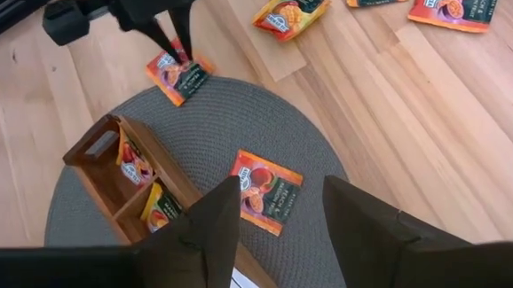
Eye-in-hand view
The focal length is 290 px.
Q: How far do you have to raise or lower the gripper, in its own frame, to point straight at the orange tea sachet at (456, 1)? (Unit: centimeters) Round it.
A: up by 9
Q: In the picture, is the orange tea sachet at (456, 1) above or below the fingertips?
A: above
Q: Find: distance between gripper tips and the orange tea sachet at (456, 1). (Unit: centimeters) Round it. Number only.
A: 32
